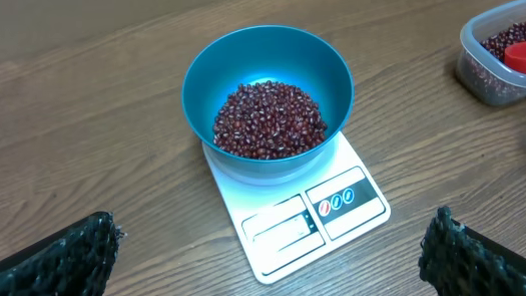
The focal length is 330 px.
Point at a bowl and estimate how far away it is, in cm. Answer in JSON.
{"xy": [265, 53], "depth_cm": 38.3}
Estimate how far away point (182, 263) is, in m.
0.324
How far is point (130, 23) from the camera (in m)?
0.528
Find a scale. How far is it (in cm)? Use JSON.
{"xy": [302, 211], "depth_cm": 33.1}
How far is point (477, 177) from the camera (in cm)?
36.9
